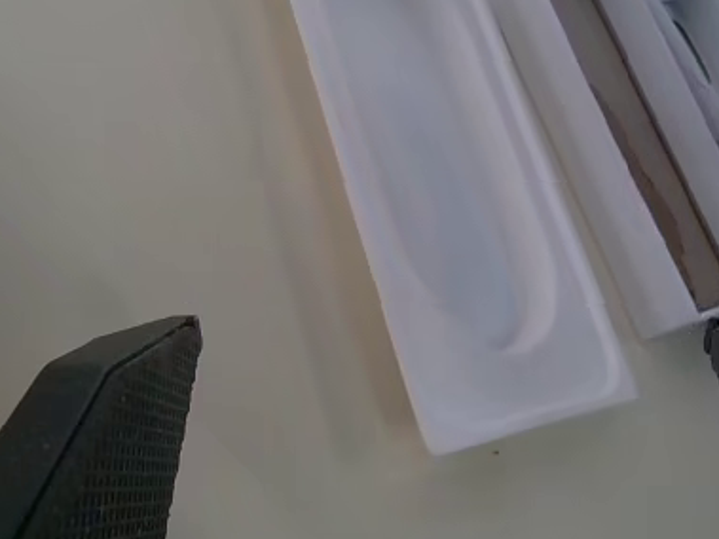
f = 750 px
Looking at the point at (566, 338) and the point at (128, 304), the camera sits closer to the point at (128, 304).
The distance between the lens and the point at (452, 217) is 8.2 in.
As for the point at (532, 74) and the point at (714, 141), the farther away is the point at (714, 141).
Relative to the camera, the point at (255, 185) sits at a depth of 6.7 in.
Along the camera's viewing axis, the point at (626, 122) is 12.3 in out.
